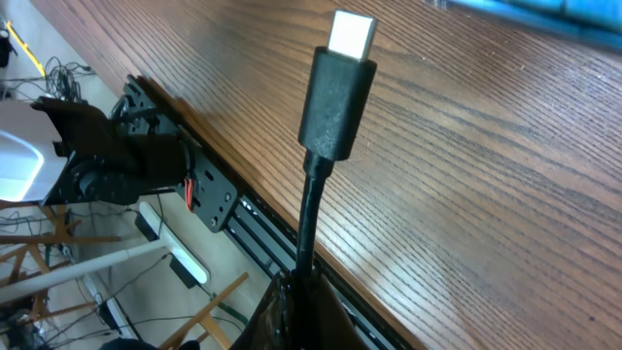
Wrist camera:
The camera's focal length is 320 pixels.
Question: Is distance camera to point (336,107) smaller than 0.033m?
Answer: no

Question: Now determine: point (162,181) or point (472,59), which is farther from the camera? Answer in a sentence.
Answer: I'd go with point (162,181).

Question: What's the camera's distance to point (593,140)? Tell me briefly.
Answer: 0.206m.

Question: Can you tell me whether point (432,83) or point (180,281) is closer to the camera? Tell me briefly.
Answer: Looks like point (432,83).

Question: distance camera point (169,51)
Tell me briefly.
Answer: 0.409m, roughly.

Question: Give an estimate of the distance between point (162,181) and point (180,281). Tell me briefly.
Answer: Around 1.851m, point to point.

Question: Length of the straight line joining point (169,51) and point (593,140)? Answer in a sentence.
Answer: That's roughly 0.443m.

